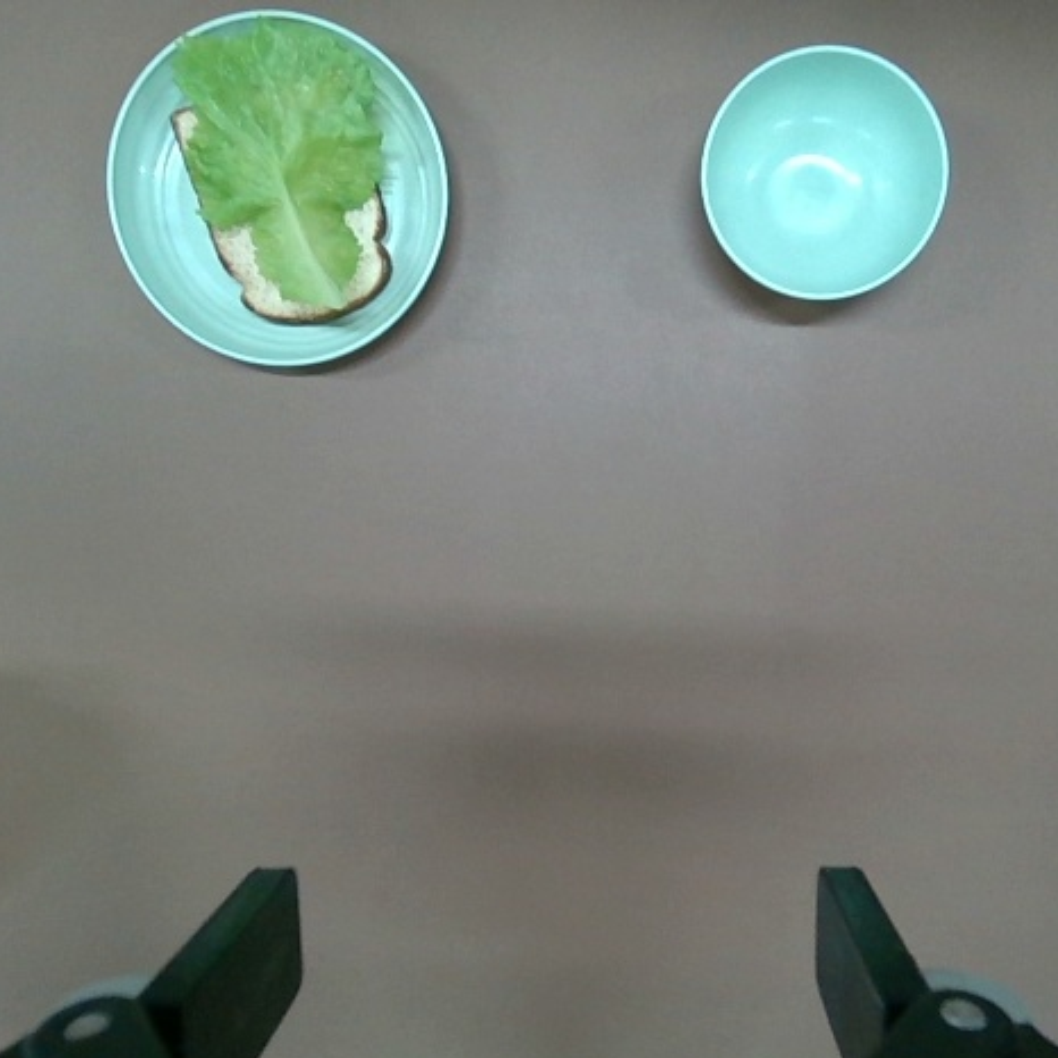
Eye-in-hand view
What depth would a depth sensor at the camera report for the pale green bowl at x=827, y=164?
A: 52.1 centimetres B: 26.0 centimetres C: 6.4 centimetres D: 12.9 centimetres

A

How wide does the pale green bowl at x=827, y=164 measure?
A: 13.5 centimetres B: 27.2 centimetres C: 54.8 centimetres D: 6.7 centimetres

A

